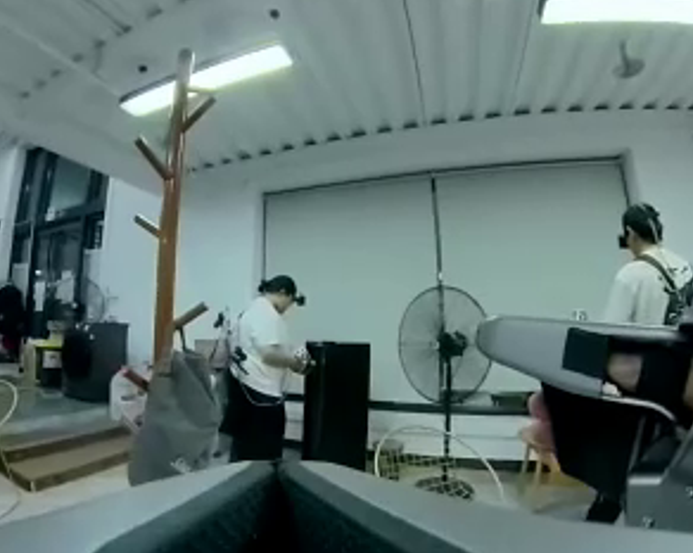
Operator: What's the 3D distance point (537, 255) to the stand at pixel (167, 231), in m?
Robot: 3.59 meters
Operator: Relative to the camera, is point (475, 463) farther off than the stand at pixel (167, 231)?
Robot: Yes
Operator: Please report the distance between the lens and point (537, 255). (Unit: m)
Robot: 3.45 meters
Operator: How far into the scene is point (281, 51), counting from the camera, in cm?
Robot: 186 centimeters
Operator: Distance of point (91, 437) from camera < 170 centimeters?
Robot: No
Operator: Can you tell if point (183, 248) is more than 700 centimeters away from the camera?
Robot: No
